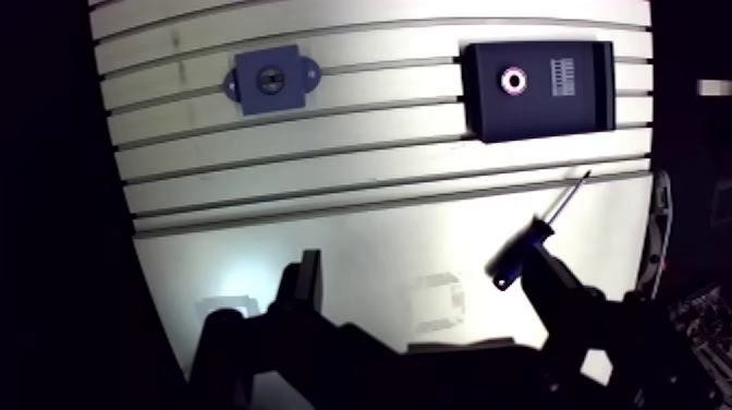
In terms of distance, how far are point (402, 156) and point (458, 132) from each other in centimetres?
7.9

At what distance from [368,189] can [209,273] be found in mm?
248

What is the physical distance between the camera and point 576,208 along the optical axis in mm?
549

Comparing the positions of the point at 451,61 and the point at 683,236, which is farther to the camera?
the point at 683,236

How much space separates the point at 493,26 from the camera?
1.543ft

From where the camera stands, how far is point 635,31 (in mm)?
471

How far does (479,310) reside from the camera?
597 millimetres

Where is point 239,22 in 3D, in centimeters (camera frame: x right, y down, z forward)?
(-13.4, -22.6, 45.8)

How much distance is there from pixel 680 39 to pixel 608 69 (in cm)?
158.2

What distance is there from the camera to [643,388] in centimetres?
9.1

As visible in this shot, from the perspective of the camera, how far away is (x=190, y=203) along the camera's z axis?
1.752 ft

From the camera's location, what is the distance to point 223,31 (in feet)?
1.510

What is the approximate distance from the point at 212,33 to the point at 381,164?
0.885ft

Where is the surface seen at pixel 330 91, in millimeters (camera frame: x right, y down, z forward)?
(-24, -143, 493)

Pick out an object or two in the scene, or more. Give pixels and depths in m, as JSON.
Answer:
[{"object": "bearing", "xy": [513, 80], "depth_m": 0.487}, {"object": "blue-handled screwdriver", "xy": [533, 234], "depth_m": 0.535}, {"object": "grey-blue housing", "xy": [269, 80], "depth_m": 0.477}, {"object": "dark rectangular tray", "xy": [544, 116], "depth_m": 0.506}]

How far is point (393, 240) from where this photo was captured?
553 mm

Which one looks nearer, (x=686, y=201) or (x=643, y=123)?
(x=643, y=123)

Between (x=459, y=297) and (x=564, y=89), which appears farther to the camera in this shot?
(x=459, y=297)
